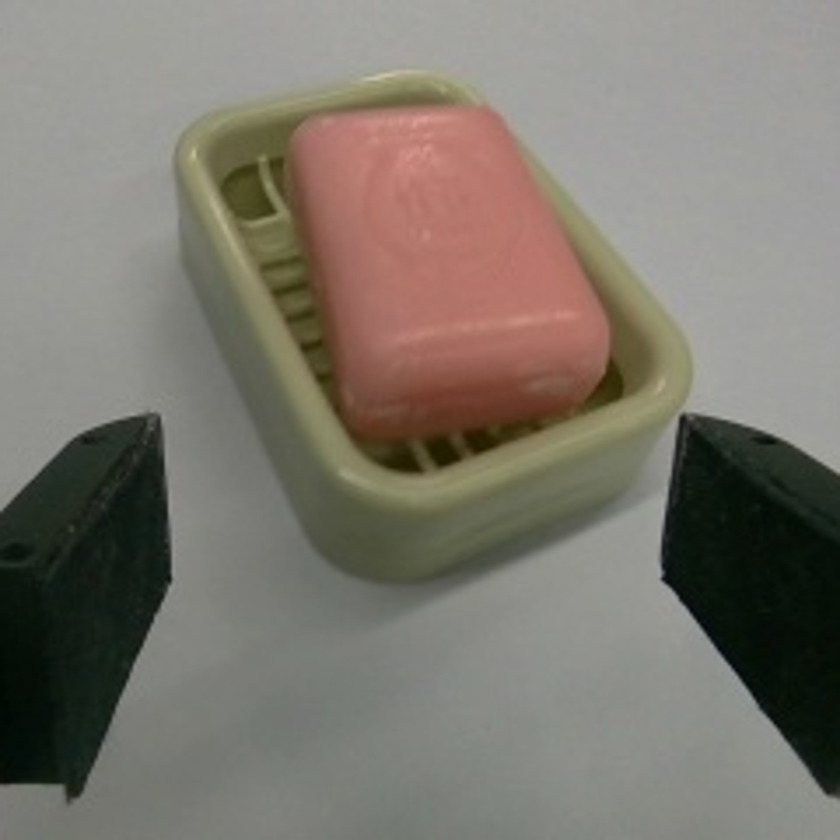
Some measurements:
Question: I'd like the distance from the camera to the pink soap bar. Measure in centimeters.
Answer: 14.6 cm

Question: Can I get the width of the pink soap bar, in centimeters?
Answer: 5.3 cm

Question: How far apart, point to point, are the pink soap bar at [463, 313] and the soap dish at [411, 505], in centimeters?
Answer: 3.8 cm

